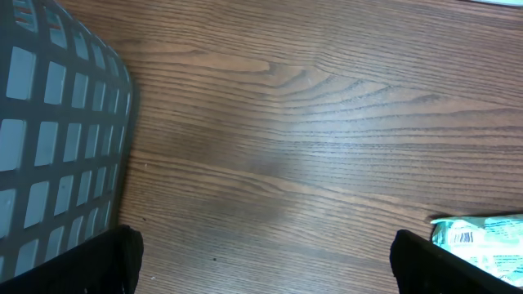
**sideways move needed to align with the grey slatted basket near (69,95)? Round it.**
Maybe 12 centimeters left.

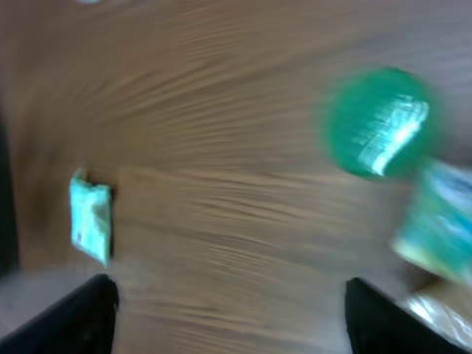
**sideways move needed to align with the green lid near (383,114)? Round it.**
Maybe 8 centimeters right.

